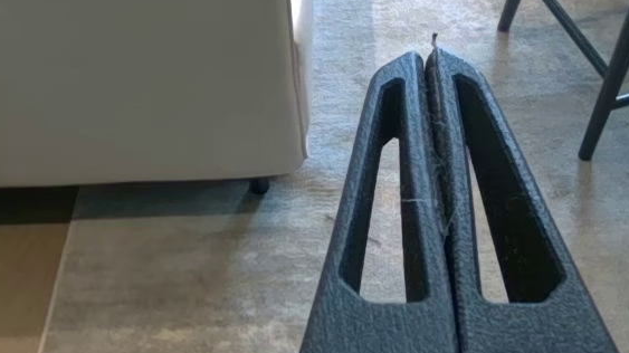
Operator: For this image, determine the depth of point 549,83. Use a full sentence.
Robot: The camera sees point 549,83 at a depth of 1445 millimetres.
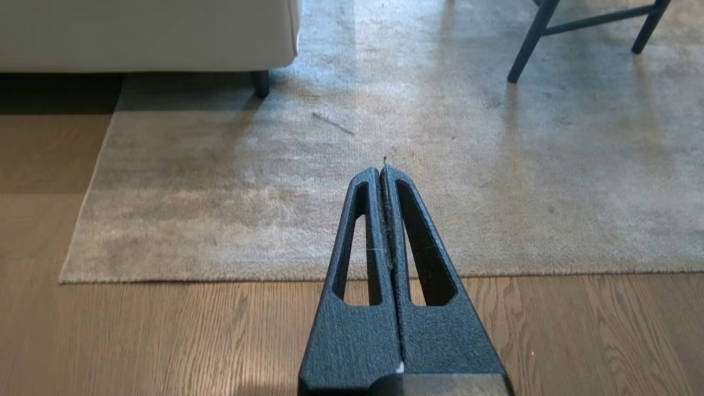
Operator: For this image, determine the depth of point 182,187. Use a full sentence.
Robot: The camera sees point 182,187 at a depth of 819 millimetres.
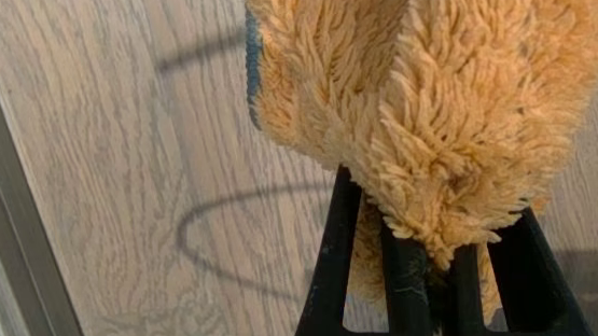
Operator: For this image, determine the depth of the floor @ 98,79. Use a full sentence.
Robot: The camera sees the floor @ 98,79 at a depth of 487 millimetres.
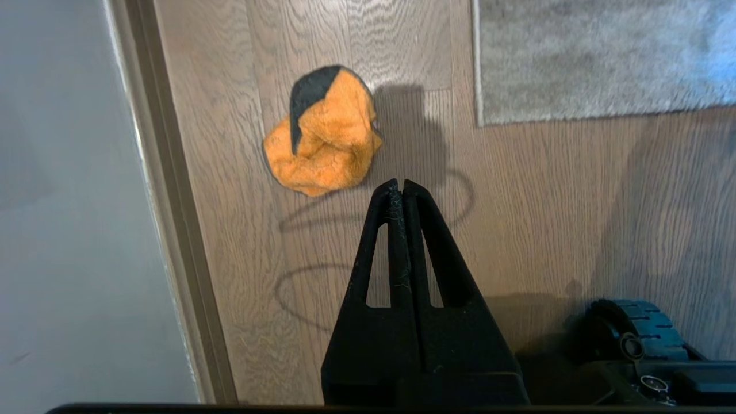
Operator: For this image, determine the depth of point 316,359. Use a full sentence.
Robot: The camera sees point 316,359 at a depth of 601 millimetres.
